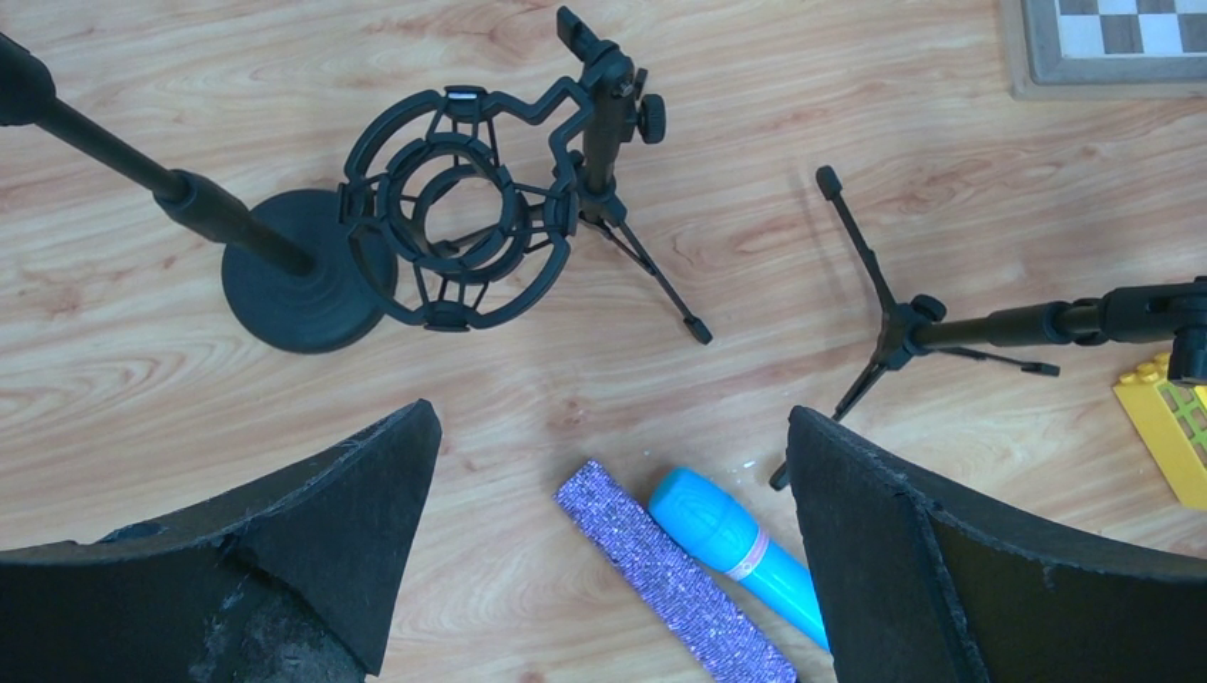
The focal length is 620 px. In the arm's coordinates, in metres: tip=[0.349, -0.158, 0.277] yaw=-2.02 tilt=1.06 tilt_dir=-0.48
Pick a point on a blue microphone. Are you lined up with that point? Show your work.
Blue microphone: pixel (710, 525)
Going straight down, the gripper lands at: (591, 440)
Offset right in the picture ≈ 0.071 m
Offset up in the picture ≈ -0.050 m
Picture right, in the arm's axes = (cos(yaw), sin(yaw)) = (cos(-2.02), sin(-2.02)) = (-0.434, -0.901)
Picture up, in the arm's axes = (-sin(yaw), cos(yaw)) = (0.901, -0.434)
Move = offset right × picture right + offset up × picture up = 0.071 × (-0.434, -0.901) + (-0.050) × (0.901, -0.434) = (-0.076, -0.042) m
Goal = tip + move = (0.349, -0.158) + (-0.076, -0.042) = (0.273, -0.200) m
Distance to move = √((-0.076)² + (-0.042)²) = 0.087 m
Lined up (within 0.02 m)? 0.087 ≥ 0.02, so no
